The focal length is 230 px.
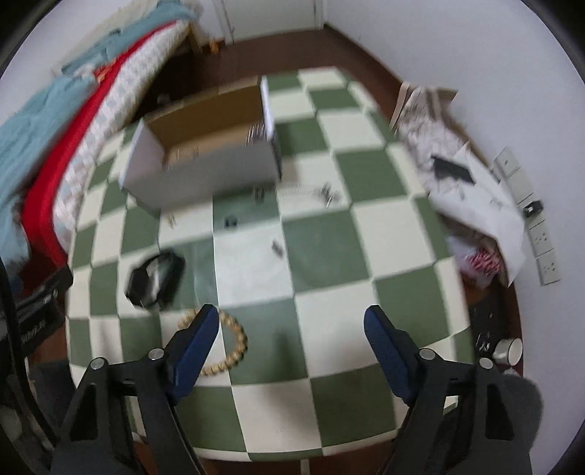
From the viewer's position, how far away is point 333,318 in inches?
7.95

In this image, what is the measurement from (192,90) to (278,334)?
5.231ft

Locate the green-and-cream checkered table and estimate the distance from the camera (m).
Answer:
(329, 256), 0.222 m

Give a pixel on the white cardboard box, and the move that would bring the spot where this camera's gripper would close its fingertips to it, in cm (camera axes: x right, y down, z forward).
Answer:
(205,175), offset (-9.3, -11.4, 9.1)

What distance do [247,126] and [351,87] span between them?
0.202m

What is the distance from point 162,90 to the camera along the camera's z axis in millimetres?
1196

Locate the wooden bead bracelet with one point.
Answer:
[223,344]

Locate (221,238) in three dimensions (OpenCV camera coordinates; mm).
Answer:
(-77, -11, 239)

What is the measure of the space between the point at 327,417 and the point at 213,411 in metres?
0.116

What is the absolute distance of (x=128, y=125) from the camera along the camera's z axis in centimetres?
51.8

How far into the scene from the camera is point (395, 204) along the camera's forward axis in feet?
0.767

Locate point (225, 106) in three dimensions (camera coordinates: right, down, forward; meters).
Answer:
(-0.089, -0.194, 0.254)

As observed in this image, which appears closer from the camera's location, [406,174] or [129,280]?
[129,280]

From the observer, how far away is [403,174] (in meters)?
0.246

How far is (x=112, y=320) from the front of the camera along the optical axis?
21.8 centimetres

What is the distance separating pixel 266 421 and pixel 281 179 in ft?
0.863

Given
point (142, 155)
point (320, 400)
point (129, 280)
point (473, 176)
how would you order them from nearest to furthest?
point (320, 400) → point (129, 280) → point (142, 155) → point (473, 176)

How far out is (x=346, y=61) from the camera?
1.094m

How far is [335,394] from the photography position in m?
0.178

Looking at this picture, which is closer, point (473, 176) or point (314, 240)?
point (314, 240)
